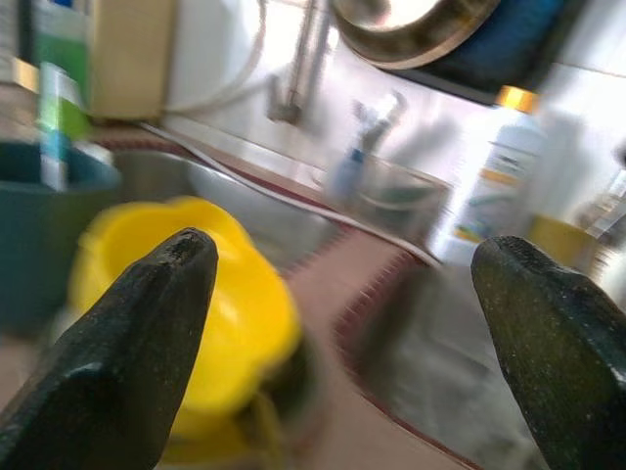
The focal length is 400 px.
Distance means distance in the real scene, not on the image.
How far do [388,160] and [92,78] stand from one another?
1.565ft

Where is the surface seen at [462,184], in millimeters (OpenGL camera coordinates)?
(185, 57, -490)

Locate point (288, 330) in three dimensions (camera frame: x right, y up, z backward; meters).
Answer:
(-0.013, -0.051, -0.200)

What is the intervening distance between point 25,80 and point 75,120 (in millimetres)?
610

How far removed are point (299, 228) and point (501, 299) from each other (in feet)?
1.692

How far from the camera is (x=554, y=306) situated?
0.229 feet

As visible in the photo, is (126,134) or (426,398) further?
(126,134)

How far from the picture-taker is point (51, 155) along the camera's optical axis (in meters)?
0.231

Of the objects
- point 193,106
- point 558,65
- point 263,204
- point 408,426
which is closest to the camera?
point 408,426

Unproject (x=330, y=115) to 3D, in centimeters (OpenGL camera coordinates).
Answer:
(2.6, 18.8, -64.1)

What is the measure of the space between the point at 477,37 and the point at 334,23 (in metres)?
0.226

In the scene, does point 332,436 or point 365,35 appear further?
point 365,35

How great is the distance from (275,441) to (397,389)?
0.993ft

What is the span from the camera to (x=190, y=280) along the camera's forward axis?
0.080 m

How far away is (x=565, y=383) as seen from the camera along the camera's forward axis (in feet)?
0.222

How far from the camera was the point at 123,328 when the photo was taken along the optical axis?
0.059 meters

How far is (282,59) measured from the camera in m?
0.657

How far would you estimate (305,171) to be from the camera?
0.682 metres

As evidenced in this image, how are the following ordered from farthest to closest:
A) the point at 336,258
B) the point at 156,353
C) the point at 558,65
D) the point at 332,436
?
1. the point at 558,65
2. the point at 336,258
3. the point at 332,436
4. the point at 156,353

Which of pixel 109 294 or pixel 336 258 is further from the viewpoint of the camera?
pixel 336 258

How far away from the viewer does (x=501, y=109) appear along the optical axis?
18.60 inches

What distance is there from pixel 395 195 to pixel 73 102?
361 mm

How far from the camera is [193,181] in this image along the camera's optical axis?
682 mm
